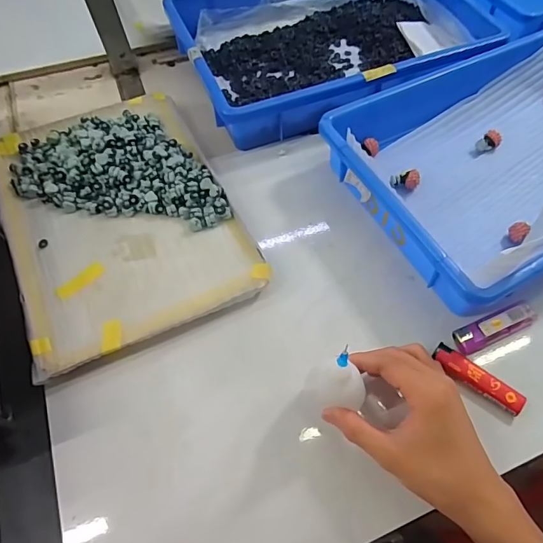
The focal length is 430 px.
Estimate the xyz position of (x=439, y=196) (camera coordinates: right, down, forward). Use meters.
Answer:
(0.180, -0.080, 0.449)

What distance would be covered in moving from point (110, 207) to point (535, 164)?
0.463m

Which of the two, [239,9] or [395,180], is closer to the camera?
[395,180]

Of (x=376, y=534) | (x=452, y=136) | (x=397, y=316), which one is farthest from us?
(x=452, y=136)

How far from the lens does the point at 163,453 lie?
32.6cm

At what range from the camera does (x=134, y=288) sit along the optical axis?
1.302 feet

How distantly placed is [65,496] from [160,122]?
38.9 cm

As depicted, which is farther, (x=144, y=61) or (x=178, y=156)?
(x=144, y=61)

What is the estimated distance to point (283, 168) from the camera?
18.75 inches

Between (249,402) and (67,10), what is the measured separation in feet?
2.297

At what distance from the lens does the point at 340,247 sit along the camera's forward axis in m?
0.420

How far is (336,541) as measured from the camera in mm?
289

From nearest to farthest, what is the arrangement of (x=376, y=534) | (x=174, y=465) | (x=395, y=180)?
(x=376, y=534) → (x=174, y=465) → (x=395, y=180)

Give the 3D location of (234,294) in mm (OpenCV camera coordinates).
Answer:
(-31, 21, 381)

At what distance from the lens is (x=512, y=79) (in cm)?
51.4

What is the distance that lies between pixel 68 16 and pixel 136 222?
1.584ft

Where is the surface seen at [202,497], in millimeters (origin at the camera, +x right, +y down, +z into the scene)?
(-48, 160, 307)

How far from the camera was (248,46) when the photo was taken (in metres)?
0.583

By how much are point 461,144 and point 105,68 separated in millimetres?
469

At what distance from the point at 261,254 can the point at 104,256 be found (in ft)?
0.487

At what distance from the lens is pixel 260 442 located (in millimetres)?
325

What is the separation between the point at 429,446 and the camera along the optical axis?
0.882ft

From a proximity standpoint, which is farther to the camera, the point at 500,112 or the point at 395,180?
the point at 500,112
